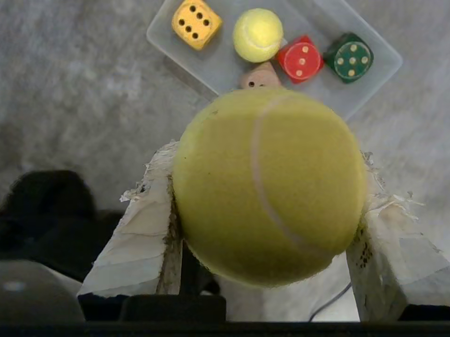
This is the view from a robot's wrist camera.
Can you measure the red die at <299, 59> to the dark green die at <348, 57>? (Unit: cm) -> 6.1 centimetres
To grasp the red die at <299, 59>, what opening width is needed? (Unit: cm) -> 4.7 centimetres
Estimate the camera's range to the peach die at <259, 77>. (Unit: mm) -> 389 millimetres
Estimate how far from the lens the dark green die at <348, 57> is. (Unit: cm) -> 37.6 centimetres
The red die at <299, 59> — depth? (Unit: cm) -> 37.9 centimetres
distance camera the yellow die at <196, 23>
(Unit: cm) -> 36.6 centimetres
